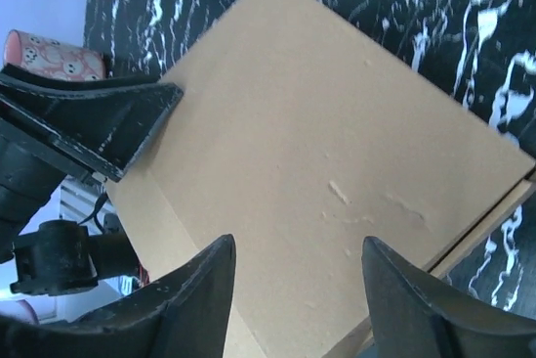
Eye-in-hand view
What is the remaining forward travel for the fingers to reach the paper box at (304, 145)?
4.0in
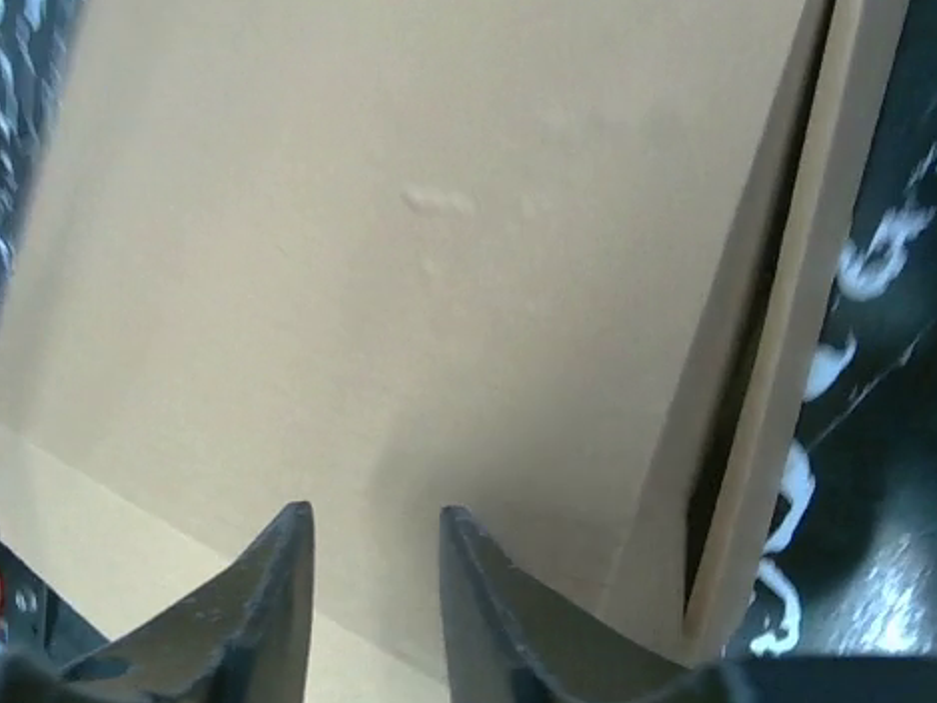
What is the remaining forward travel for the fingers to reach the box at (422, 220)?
2.6in
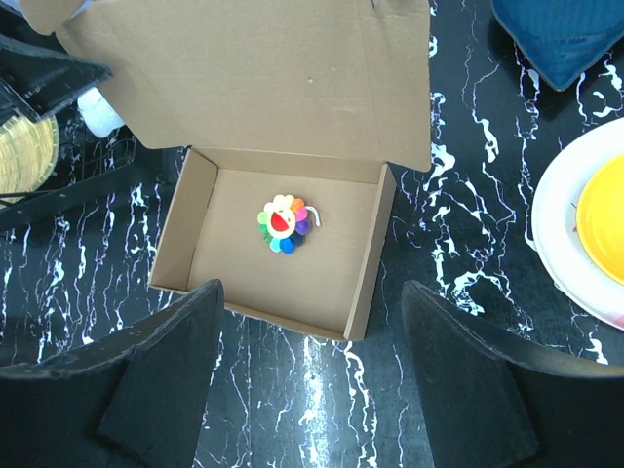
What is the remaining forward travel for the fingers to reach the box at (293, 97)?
9.8in
